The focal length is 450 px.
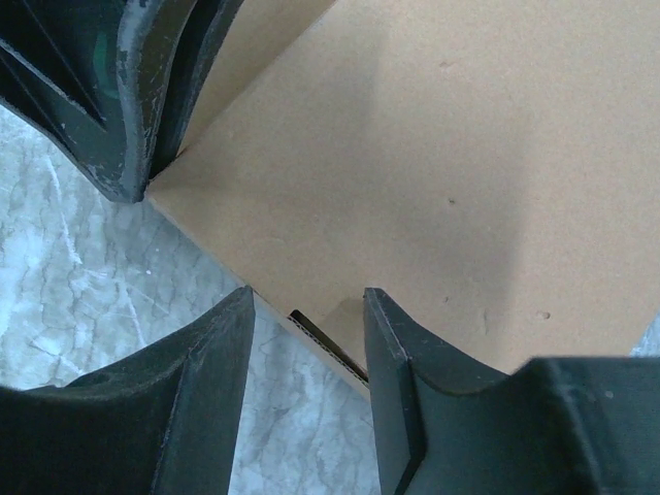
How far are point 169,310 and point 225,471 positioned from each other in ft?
0.344

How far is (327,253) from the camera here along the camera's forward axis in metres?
0.149

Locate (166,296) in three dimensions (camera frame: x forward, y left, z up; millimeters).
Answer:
(196, 72, -21)

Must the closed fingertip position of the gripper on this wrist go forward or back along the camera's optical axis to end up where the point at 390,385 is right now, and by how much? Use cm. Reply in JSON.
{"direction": "back", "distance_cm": 6.6}

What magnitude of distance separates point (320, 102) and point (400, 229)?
2.00 inches

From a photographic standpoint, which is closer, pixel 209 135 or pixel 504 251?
pixel 209 135

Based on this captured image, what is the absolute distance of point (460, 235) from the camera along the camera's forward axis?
16.1cm

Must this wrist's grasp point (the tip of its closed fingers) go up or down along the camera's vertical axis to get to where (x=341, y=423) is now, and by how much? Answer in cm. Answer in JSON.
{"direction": "down", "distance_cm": 6.7}

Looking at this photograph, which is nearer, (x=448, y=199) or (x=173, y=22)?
(x=173, y=22)

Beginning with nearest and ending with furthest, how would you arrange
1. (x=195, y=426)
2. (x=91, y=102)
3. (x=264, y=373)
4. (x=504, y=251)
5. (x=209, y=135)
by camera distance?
(x=195, y=426) → (x=91, y=102) → (x=209, y=135) → (x=504, y=251) → (x=264, y=373)

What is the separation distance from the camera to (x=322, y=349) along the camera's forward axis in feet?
0.495

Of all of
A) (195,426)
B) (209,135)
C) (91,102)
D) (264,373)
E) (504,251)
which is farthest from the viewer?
(264,373)

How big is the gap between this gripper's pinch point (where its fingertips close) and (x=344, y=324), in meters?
0.014

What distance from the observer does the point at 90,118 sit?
110 mm

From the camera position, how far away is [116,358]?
0.624ft

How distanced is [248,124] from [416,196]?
0.062 m

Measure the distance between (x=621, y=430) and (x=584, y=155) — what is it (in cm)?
17.1

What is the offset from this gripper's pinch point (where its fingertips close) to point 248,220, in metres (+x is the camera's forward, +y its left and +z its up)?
(-0.006, 0.019, 0.027)

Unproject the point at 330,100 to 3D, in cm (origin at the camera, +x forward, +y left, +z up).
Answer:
(15.0, 0.0, 4.9)

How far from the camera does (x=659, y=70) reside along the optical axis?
0.183 metres

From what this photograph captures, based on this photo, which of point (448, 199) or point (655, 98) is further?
point (655, 98)

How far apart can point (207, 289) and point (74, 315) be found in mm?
55

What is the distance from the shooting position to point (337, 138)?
5.92 inches

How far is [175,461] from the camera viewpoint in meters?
0.070

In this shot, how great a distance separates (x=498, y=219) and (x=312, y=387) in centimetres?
11.5

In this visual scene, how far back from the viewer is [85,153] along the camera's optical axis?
12.7 centimetres

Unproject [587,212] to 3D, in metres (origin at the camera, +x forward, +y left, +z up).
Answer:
(0.174, -0.100, 0.014)
